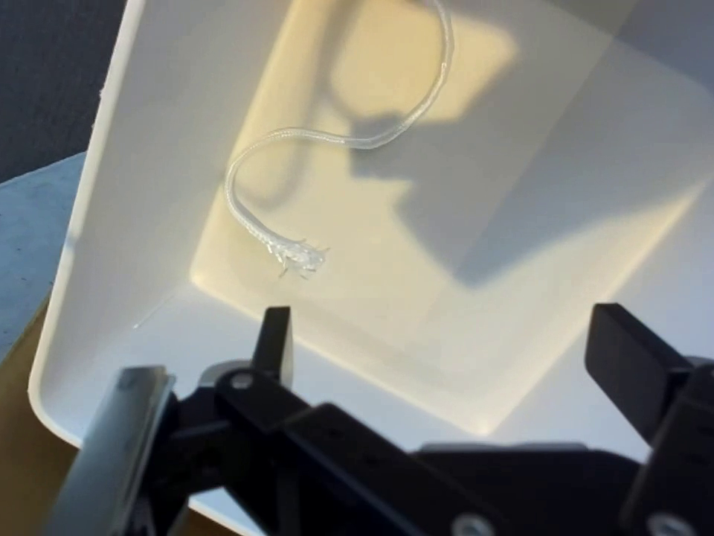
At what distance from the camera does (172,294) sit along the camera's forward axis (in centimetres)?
38.7

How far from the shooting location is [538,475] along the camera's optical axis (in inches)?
3.49

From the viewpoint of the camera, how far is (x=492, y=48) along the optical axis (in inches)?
12.48

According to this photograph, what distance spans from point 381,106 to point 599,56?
4.95 inches

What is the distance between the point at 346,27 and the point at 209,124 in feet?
0.329

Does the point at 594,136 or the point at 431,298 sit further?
the point at 431,298

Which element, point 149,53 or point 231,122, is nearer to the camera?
point 149,53

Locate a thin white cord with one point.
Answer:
[314, 135]

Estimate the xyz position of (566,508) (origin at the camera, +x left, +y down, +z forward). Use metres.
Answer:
(-0.031, 0.036, 0.082)

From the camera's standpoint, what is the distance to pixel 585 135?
1.071 ft

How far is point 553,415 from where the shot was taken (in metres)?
0.368

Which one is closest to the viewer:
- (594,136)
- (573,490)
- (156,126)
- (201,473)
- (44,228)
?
(573,490)

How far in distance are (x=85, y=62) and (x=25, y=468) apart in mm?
1028

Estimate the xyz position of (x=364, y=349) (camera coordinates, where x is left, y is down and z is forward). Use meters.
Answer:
(-0.006, 0.061, 0.406)

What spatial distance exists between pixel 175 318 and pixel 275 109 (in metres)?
0.157

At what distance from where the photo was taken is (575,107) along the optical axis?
0.322m

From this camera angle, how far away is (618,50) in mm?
308

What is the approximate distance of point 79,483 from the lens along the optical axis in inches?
3.32
